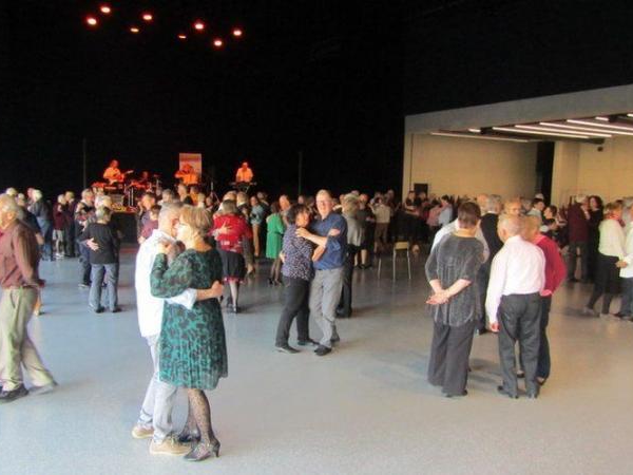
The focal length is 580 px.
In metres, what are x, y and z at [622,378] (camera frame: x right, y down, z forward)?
(2.56, 1.18, 4.91)

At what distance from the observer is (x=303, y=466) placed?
322 cm

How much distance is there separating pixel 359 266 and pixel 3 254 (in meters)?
7.74

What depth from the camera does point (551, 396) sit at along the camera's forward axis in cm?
444

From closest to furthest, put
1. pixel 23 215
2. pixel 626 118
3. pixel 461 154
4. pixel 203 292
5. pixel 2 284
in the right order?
pixel 203 292 → pixel 2 284 → pixel 23 215 → pixel 626 118 → pixel 461 154

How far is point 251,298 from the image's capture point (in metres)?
7.80

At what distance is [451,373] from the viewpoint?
4.33m

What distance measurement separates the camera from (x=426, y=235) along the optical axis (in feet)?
53.4

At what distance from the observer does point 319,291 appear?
17.7 ft

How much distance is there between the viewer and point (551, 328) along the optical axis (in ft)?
21.4

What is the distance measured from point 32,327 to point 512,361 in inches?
181

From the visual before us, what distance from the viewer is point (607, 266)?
23.1 ft

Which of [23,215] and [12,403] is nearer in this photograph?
[12,403]

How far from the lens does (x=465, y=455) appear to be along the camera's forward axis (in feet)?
11.2

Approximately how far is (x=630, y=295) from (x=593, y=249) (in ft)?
8.07

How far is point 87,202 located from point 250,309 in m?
3.85

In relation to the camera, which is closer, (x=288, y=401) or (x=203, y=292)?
(x=203, y=292)

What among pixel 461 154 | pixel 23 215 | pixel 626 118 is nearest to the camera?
pixel 23 215

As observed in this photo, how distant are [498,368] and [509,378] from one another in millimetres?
688

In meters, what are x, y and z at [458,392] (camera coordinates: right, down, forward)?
(1.05, 1.15, 4.34)

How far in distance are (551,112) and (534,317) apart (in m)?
10.8

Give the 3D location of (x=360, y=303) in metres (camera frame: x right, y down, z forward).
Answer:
(0.58, 0.87, 7.71)

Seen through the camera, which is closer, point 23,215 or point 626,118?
point 23,215
